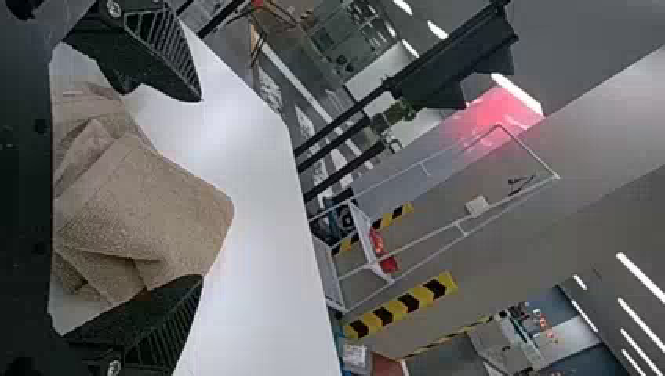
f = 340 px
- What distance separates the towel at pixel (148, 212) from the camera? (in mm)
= 273
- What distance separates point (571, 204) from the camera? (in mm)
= 1852
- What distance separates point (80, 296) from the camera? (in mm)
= 252
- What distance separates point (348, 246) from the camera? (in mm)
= 2607
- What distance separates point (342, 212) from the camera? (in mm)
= 2863
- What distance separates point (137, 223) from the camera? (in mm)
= 257
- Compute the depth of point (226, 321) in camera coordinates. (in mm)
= 362
